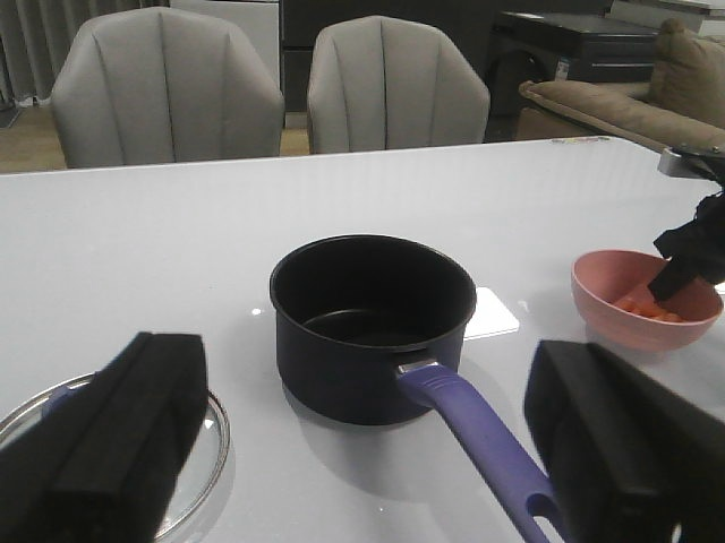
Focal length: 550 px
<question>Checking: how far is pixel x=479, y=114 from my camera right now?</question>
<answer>1.411 m</answer>
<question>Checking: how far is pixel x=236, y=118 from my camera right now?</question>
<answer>1.315 m</answer>
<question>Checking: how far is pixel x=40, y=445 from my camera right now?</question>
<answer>0.074 m</answer>
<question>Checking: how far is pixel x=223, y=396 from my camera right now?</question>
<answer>0.455 m</answer>
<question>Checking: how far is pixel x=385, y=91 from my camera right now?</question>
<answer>1.449 m</answer>
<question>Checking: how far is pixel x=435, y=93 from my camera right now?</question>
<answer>1.445 m</answer>
